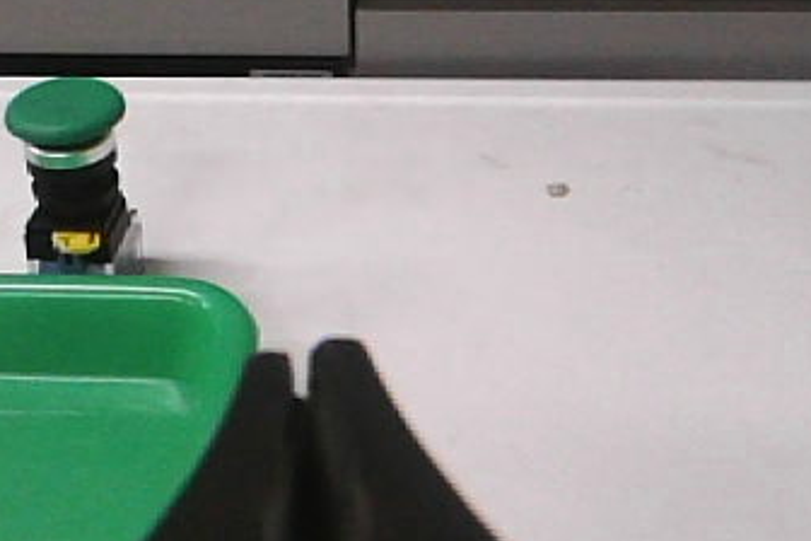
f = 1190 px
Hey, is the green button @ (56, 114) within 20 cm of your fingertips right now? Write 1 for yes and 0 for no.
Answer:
0
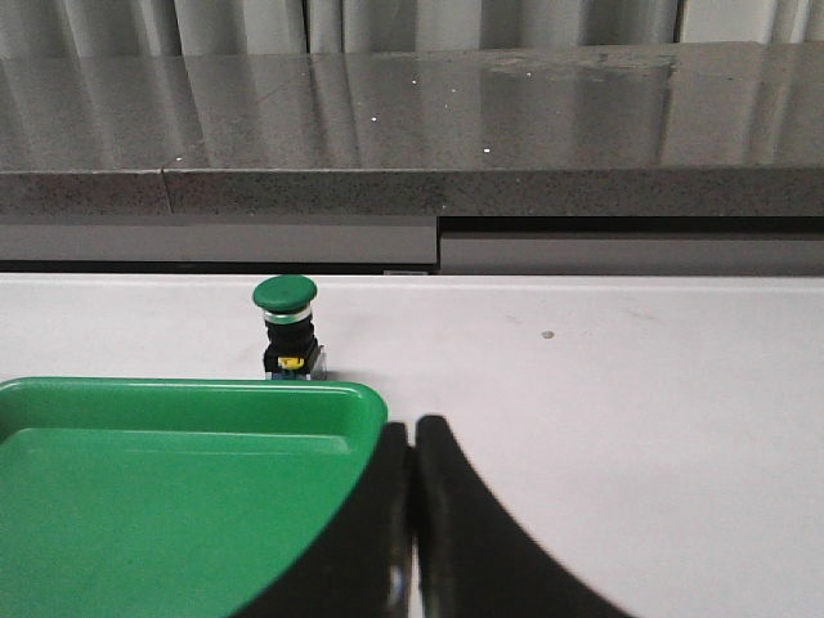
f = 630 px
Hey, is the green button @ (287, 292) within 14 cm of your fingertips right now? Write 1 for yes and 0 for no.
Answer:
0
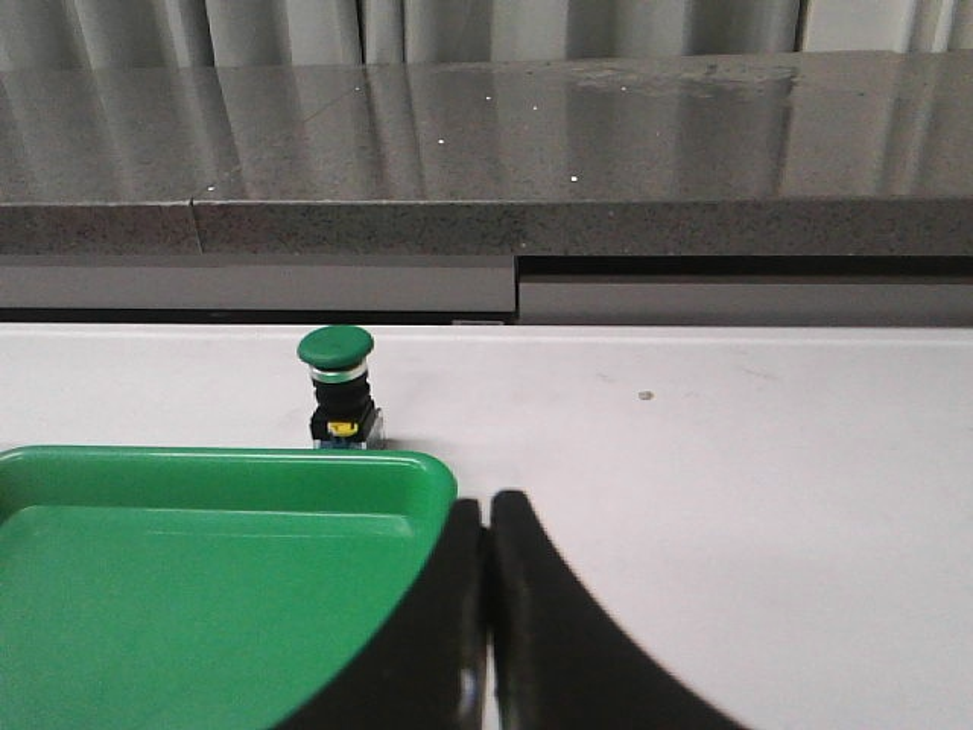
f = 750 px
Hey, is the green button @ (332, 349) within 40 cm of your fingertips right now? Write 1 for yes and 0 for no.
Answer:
1
